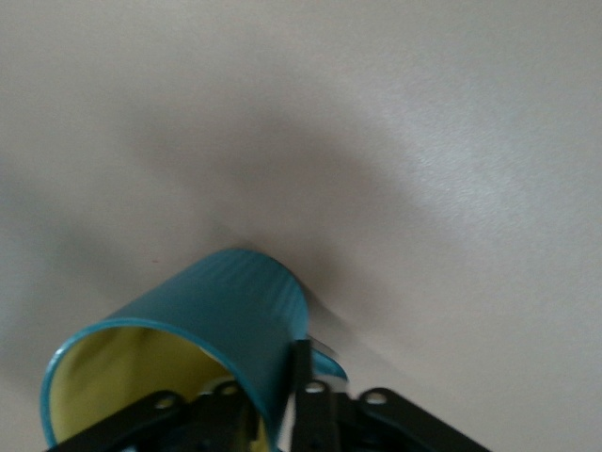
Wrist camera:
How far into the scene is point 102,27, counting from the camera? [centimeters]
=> 18.3 centimeters
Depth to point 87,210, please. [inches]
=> 8.0 inches
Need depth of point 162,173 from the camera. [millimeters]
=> 194 millimeters
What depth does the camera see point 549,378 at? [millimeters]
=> 184 millimeters
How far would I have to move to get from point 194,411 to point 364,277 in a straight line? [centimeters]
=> 10.6 centimeters
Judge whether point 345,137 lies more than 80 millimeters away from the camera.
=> yep
